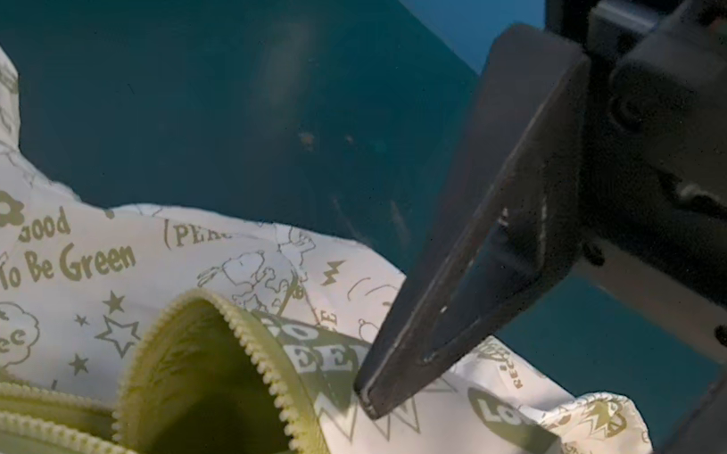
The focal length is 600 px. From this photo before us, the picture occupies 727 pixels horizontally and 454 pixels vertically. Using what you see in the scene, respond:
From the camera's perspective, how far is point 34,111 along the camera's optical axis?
414mm

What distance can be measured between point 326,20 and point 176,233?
1.193 ft

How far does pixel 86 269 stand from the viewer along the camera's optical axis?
1.033ft

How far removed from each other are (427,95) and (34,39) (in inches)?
13.33

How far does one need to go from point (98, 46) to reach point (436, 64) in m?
0.346

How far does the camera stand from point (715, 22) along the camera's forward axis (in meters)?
0.122

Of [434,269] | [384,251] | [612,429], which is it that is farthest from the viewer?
[384,251]

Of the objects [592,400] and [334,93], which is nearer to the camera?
[592,400]

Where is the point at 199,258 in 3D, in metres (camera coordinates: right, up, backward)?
(-0.092, -0.020, -0.348)

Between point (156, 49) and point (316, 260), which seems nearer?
point (316, 260)

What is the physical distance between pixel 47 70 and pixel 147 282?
0.614 ft

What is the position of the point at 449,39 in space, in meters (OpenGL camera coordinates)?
(0.106, 0.198, -0.789)

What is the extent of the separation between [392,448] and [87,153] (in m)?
0.348

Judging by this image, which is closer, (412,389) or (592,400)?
(412,389)

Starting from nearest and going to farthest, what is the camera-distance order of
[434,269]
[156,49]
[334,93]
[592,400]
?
[434,269], [592,400], [156,49], [334,93]

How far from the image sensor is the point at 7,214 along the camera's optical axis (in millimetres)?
299

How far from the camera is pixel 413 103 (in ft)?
2.030

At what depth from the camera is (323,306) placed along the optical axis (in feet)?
1.192

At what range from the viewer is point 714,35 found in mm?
120

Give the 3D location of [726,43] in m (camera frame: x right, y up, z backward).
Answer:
(0.068, 0.030, -0.119)

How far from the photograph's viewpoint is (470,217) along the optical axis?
120 millimetres

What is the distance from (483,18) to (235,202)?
17.67 inches

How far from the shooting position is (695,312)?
0.138 m
